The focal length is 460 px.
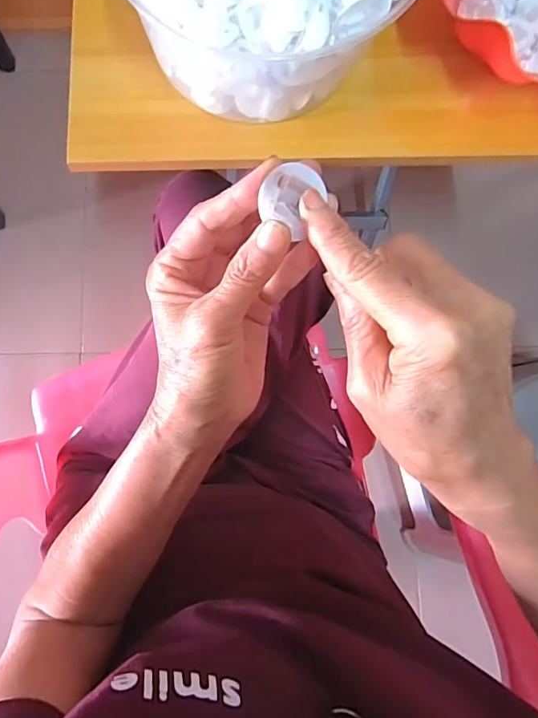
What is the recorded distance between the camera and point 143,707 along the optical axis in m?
0.199

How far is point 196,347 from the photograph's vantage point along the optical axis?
209mm

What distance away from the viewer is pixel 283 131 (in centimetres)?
42.9

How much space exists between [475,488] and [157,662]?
0.168 m

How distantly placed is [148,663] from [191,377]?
0.456 feet

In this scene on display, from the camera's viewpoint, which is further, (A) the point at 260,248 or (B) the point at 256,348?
(B) the point at 256,348

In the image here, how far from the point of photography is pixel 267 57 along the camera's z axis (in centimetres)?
32.2

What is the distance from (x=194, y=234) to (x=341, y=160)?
0.266 meters

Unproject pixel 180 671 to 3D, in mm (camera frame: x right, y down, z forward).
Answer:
(-45, 149, 221)

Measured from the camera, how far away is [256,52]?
31.9 cm

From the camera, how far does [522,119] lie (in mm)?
431

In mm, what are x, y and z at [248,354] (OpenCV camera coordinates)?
(-13, -3, 245)

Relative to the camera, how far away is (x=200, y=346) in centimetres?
20.8

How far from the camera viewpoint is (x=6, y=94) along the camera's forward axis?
874mm

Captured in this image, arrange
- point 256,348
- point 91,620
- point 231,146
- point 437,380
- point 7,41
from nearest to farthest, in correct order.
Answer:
1. point 437,380
2. point 256,348
3. point 91,620
4. point 231,146
5. point 7,41

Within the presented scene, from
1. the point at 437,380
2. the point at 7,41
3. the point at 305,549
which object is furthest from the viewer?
the point at 7,41

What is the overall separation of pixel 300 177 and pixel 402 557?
0.821m

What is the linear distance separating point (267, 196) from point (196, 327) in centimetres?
6.5

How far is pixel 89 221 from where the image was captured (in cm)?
87.5

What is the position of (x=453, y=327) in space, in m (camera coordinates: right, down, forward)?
(0.063, -0.012, 0.177)

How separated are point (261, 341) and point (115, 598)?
197 millimetres

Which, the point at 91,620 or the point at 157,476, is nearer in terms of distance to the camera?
the point at 157,476
